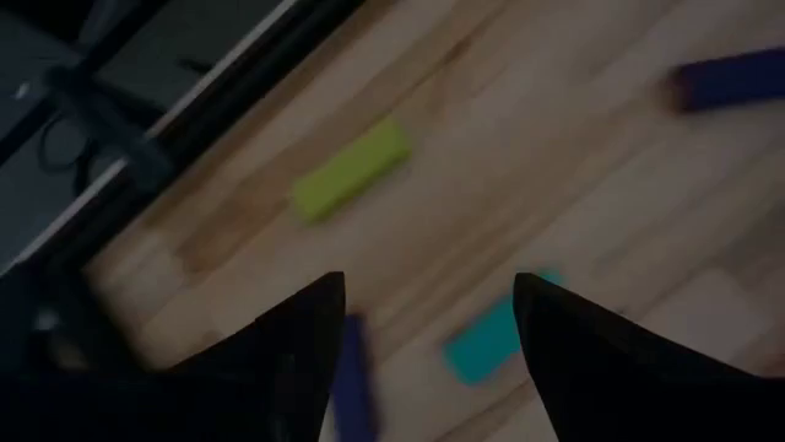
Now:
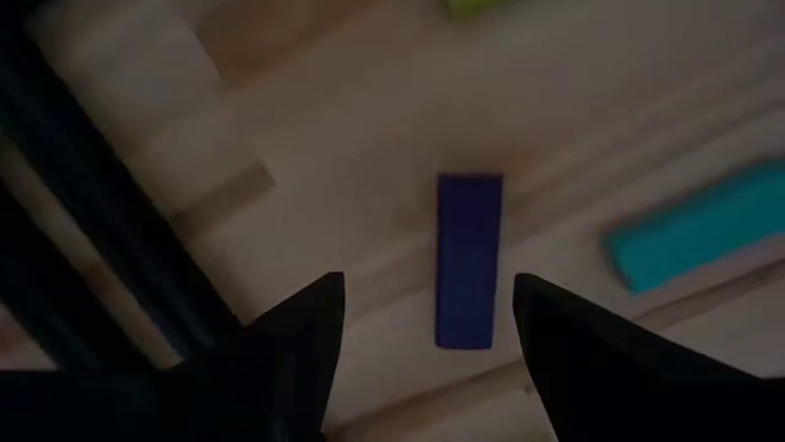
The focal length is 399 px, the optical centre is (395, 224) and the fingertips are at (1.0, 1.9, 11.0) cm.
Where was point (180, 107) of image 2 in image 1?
[165, 300]
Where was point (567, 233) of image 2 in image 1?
[417, 349]
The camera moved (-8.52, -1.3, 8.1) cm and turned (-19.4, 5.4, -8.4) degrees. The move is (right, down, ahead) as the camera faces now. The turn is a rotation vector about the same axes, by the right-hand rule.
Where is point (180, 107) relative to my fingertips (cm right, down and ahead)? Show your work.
Same point in image 1: (165, 300)
Lens distortion: small
Without the rotation = (165, 300) rotated by (19.4, -5.4, 8.4) degrees = (111, 124)
Parallax in x = 111 - 180 = -69 px
Pixels from centre = 111 - 395 = -284 px
Depth = (focal length * move right - pixels from centre * move ahead) / parallax = (399 * (-8.52) - (-284) * 8.1) / (-69) = (-3399.48 - (-2300.4)) / (-69) = -1099.08 / (-69) = 15.9 cm
Right of the camera = (x - centre x) * depth / focal length = (180 - 395) * 15.9 / 399 = -8.6 cm
Down from the camera = (y - centre y) * depth / focal length = (107 - 224) * 15.9 / 399 = -4.7 cm
From the fingertips = (right, down, depth) - fingertips = (-8.6, -4.7, 15.9) - (1.0, 1.9, 11.0) = (-9.6, -6.6, 4.9) cm
Is that point where the fingertips would close? no
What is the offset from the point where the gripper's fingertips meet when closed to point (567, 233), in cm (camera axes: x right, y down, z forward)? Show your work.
Same point in image 1: (417, 349)
Lens distortion: small
Without the rotation = (417, 349) rotated by (19.4, -5.4, 8.4) degrees = (371, 209)
Parallax in x = 371 - 567 = -196 px
Pixels from centre = 371 - 395 = -24 px
Depth = (focal length * move right - pixels from centre * move ahead) / parallax = (399 * (-8.52) - (-24) * 8.1) / (-196) = (-3399.48 - (-194.4)) / (-196) = -3205.08 / (-196) = 16.4 cm
Right of the camera = (x - centre x) * depth / focal length = (567 - 395) * 16.4 / 399 = 7.1 cm
Down from the camera = (y - centre y) * depth / focal length = (233 - 224) * 16.4 / 399 = 0.4 cm
From the fingertips = (right, down, depth) - fingertips = (7.1, 0.4, 16.4) - (1.0, 1.9, 11.0) = (6.1, -1.5, 5.4) cm
Is that point where the fingertips would close? no
